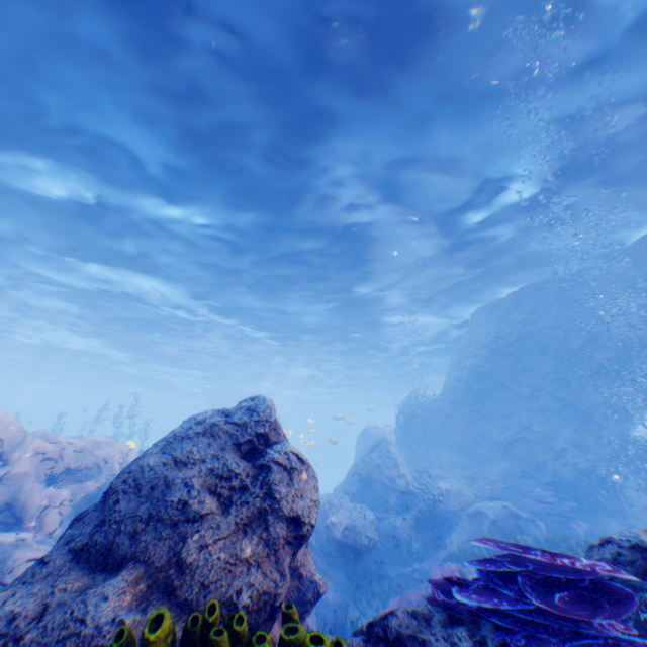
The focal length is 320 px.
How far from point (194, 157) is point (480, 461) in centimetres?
1878

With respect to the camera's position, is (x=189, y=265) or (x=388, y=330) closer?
(x=189, y=265)

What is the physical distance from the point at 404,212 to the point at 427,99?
421 cm

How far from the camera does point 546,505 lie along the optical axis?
40.9 feet

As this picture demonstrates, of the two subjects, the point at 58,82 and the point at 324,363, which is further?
the point at 324,363

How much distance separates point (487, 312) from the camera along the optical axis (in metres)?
18.3

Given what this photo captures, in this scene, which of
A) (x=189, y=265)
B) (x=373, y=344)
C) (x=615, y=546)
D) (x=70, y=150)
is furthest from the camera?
(x=373, y=344)

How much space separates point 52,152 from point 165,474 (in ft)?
40.6

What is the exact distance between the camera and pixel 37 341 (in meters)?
29.8

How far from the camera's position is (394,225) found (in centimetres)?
1298

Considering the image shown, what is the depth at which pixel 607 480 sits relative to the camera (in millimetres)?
13133

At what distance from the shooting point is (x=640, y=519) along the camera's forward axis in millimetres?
12109

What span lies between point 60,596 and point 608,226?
17367 millimetres

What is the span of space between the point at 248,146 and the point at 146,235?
7.18 meters

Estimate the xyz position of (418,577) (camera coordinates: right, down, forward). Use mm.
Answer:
(3187, 8572, 10906)

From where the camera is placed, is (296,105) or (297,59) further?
(296,105)

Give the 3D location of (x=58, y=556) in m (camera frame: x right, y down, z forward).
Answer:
(-2.18, 1.92, 2.66)

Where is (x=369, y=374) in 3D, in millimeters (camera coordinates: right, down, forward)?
(5114, 5676, 35969)

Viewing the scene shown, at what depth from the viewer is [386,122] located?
29.6ft

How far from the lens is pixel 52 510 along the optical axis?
24.8ft

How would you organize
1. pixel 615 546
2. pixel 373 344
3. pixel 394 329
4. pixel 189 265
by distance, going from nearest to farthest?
pixel 615 546 → pixel 189 265 → pixel 394 329 → pixel 373 344

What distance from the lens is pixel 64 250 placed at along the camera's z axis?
1564cm

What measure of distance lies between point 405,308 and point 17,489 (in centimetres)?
1808
